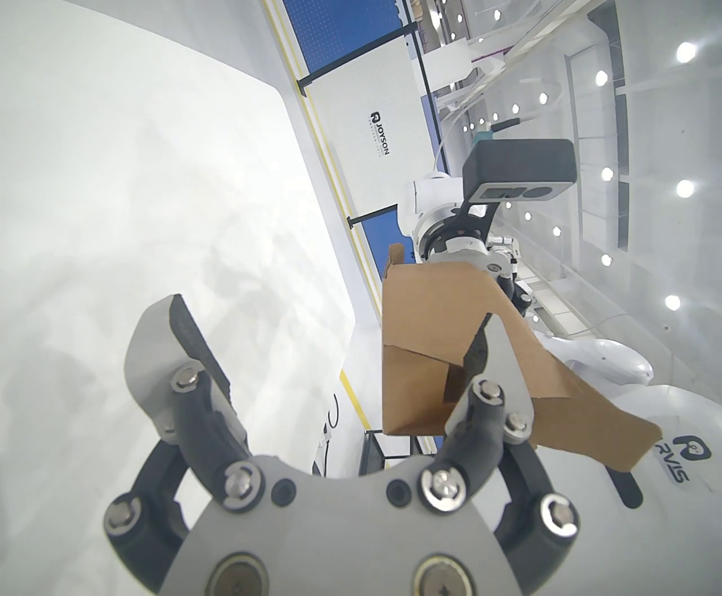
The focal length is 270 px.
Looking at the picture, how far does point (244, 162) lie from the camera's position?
1.327ft

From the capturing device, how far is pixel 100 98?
21.0cm

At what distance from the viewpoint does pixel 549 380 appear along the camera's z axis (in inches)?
4.94

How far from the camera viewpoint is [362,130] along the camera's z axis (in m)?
2.612

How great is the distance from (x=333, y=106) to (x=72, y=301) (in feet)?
10.104

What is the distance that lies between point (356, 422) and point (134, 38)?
230.0 centimetres

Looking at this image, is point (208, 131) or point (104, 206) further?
point (208, 131)

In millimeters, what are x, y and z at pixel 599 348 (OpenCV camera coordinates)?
(463, 82, 465)

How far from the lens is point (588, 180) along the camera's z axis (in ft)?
13.464

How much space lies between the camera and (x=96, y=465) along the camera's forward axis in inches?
6.49

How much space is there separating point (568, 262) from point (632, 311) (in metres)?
1.469

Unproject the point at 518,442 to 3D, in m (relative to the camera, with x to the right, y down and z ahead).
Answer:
(0.051, 0.041, 0.077)

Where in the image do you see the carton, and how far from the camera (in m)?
(439, 315), 0.157 m

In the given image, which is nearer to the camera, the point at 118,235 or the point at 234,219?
the point at 118,235

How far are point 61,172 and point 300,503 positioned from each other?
0.874 ft

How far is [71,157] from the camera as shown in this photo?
7.26 inches

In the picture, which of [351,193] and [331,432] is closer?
[331,432]

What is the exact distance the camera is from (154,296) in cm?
23.3
